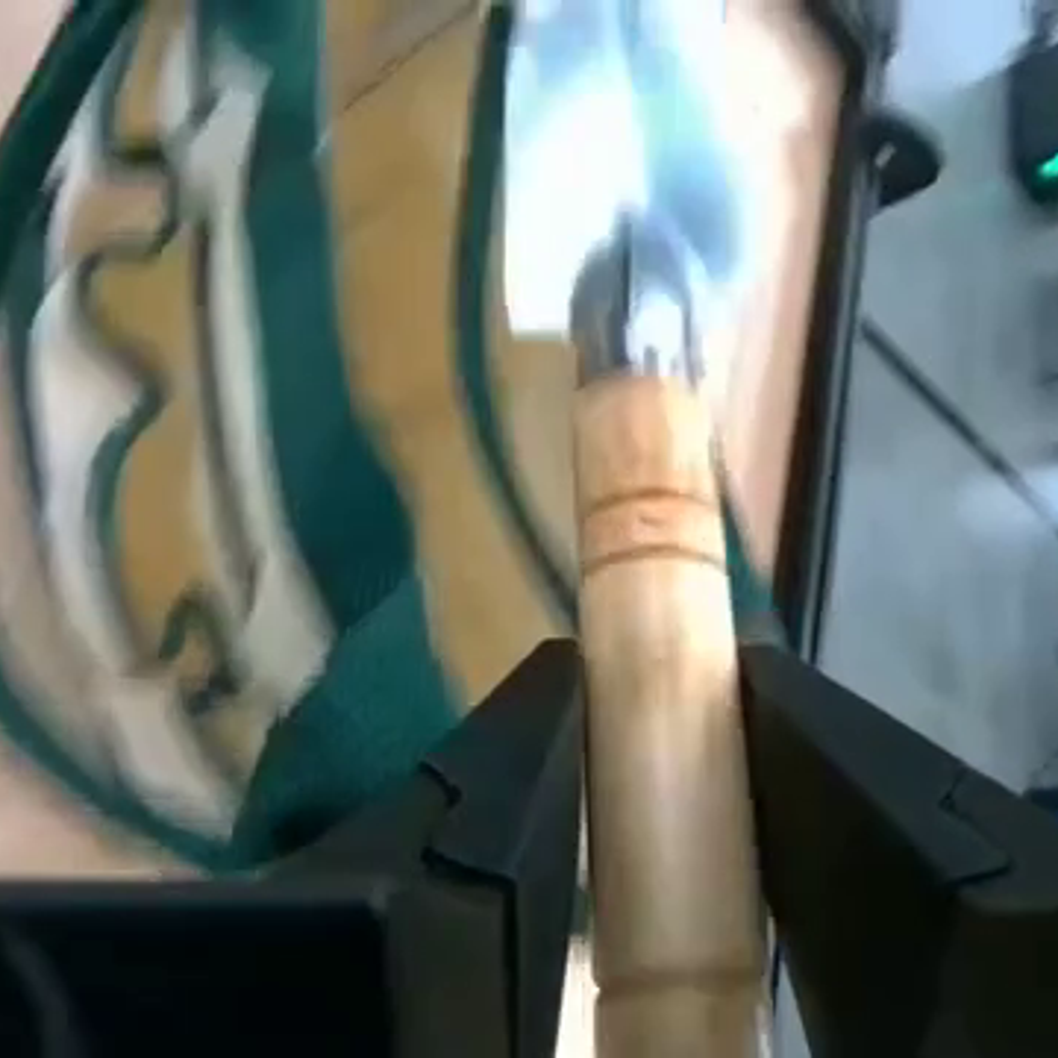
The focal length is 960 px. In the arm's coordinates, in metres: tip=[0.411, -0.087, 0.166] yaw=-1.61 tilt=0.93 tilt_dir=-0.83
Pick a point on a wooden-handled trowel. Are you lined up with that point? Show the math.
Wooden-handled trowel: at (650, 559)
Where the gripper would land if lowered straight down: (138, 724)
Error right in the picture ≈ -0.013 m (measured parallel to the ground, though from here the point appears right of the landing spot)
Error up in the picture ≈ 0.011 m
Picture right, in the arm's axes = (cos(yaw), sin(yaw)) = (cos(-1.61), sin(-1.61)) = (-0.039, -0.999)
Picture up, in the arm's axes = (-sin(yaw), cos(yaw)) = (0.999, -0.039)
Move = error right * picture right + error up * picture up = -0.013 * (-0.039, -0.999) + 0.011 * (0.999, -0.039) = (0.011, 0.013) m
New position = tip + move = (0.411, -0.087) + (0.011, 0.013) = (0.422, -0.074) m
Length of the move = sqrt(0.011^2 + 0.013^2) = 0.017 m
Lined up (within 0.02 m)? 0.017 < 0.02, so yes
